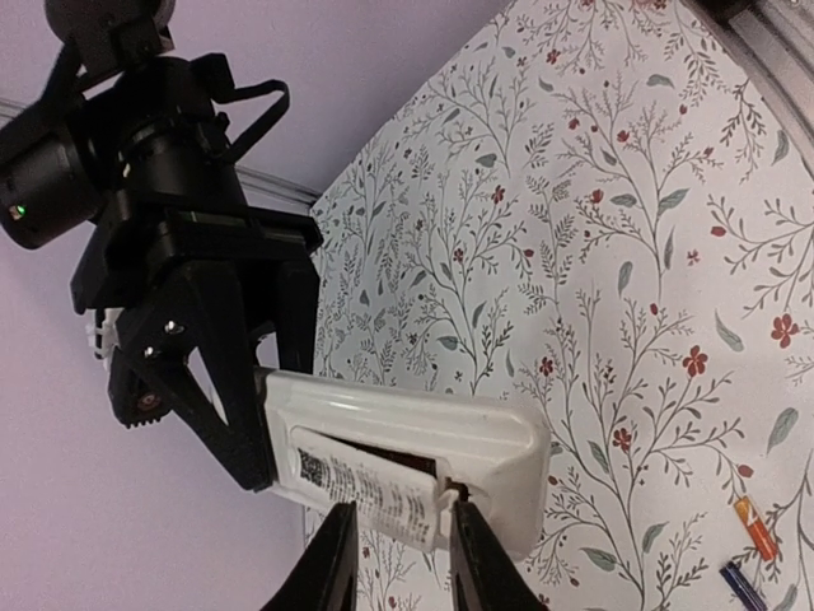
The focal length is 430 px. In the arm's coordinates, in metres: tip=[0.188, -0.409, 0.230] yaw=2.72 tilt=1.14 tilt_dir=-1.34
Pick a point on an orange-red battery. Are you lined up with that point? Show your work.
Orange-red battery: at (747, 514)
Spot straight below the gripper: (448, 518)
Offset right in the picture ≈ 0.037 m
Offset up in the picture ≈ -0.038 m
Picture right, in the arm's axes = (cos(yaw), sin(yaw)) = (cos(2.72), sin(2.72)) = (-0.912, 0.409)
Picture up, in the arm's axes = (-sin(yaw), cos(yaw)) = (-0.409, -0.912)
Move = offset right × picture right + offset up × picture up = 0.037 × (-0.912, 0.409) + (-0.038) × (-0.409, -0.912) = (-0.018, 0.050) m
Target = tip + move = (0.188, -0.409) + (-0.018, 0.050) = (0.170, -0.359) m
Length of the move = √((-0.018)² + 0.050²) = 0.053 m
Lined up (within 0.02 m)? 0.053 ≥ 0.02, so no
